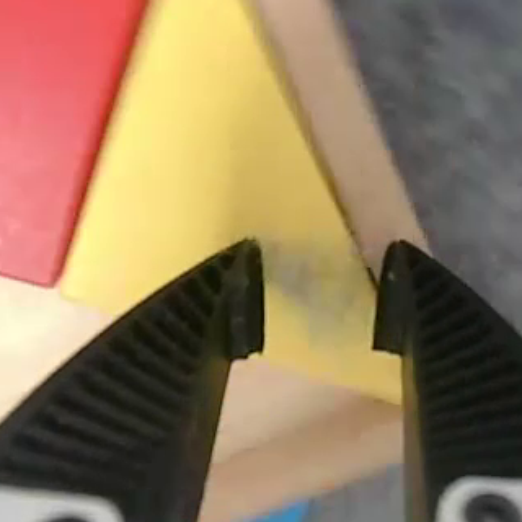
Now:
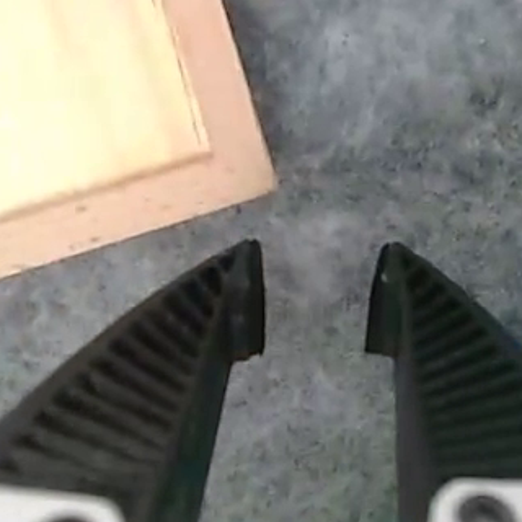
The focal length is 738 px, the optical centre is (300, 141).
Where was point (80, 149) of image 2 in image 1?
out of view
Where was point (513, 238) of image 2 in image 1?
hidden
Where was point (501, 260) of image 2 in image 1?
hidden
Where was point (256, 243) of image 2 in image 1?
on the gripper
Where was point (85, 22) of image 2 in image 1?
out of view
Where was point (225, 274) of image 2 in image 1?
on the gripper
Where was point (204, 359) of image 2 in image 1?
on the gripper
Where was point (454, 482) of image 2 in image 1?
on the gripper
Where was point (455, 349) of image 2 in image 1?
on the gripper
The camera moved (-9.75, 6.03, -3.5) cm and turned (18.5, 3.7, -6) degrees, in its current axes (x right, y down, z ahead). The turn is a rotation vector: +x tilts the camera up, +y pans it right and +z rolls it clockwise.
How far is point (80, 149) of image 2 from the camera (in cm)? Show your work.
In image 1: out of view, so can't triangulate
Depth by eye: about 14.5 cm
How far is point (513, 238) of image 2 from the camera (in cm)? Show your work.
In image 1: hidden, so can't triangulate
Depth by eye: about 15.6 cm
